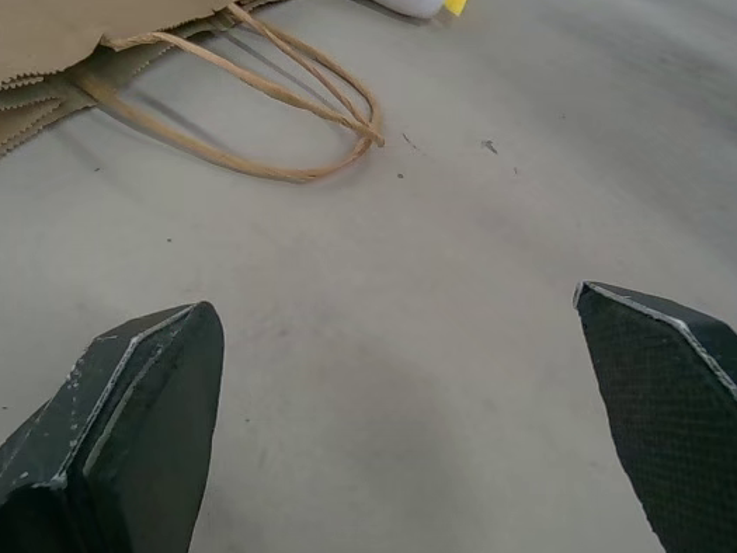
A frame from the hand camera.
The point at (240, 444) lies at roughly 122 mm from the camera.
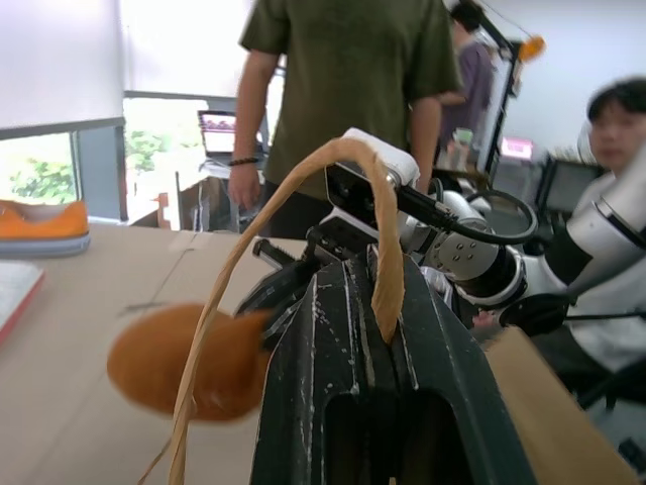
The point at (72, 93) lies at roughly 1070 mm from the camera.
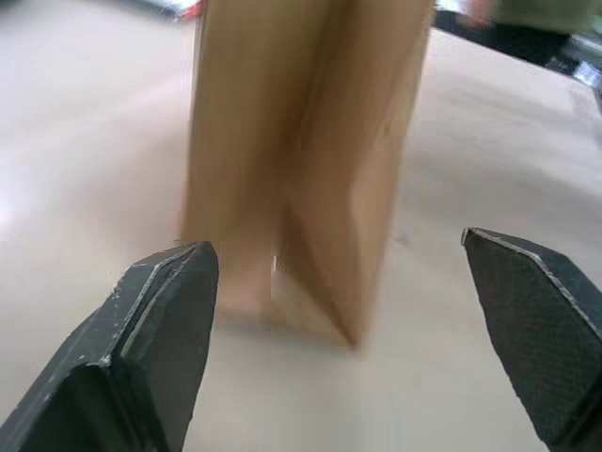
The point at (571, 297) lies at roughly 63 mm from the camera.
